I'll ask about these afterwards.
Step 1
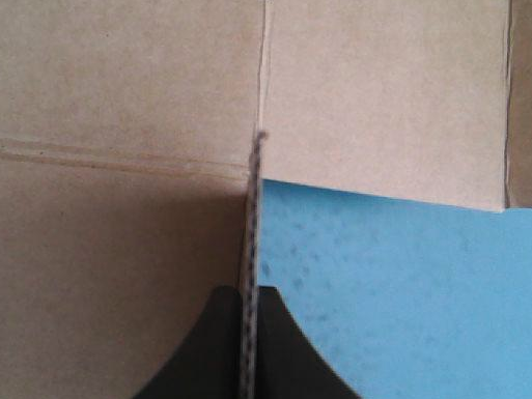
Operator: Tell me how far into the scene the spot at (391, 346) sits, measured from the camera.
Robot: 24 cm
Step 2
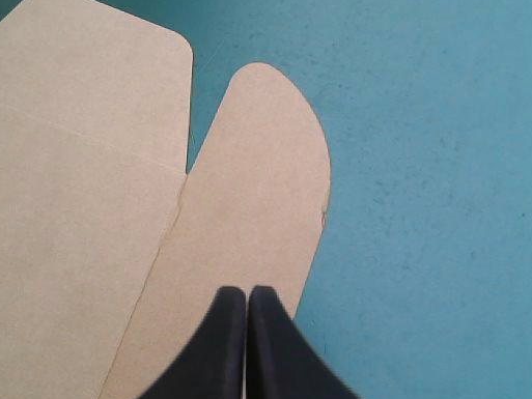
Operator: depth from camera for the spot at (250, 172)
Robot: 35 cm
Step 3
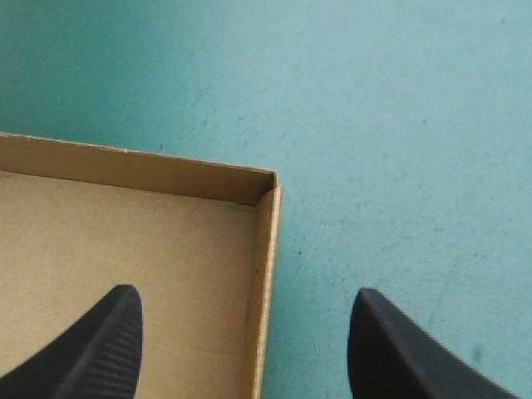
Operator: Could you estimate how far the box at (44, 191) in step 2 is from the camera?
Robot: 34 cm
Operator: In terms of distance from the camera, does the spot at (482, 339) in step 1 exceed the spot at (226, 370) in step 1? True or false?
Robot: true
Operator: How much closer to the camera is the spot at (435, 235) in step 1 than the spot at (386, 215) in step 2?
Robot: 10 cm
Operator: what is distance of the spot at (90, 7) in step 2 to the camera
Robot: 38 cm
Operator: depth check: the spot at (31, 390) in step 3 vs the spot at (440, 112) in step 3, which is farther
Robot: the spot at (440, 112) in step 3
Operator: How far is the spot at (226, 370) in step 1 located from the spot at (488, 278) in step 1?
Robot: 21 cm
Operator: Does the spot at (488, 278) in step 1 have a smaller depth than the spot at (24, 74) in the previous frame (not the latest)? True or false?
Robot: true
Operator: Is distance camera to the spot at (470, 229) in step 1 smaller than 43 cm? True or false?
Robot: true
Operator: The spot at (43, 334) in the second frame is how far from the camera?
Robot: 32 cm
